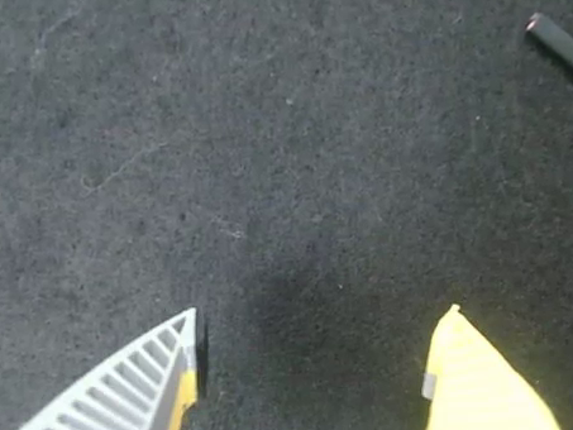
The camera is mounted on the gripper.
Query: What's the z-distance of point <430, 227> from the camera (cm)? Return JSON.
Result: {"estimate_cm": 14.8}
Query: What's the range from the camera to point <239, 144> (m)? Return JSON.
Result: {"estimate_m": 0.143}
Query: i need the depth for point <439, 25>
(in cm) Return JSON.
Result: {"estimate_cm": 14.6}
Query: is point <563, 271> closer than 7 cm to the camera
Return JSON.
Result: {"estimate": false}
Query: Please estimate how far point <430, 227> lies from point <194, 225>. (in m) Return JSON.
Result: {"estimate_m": 0.059}
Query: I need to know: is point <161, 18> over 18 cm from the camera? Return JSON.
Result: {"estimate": false}
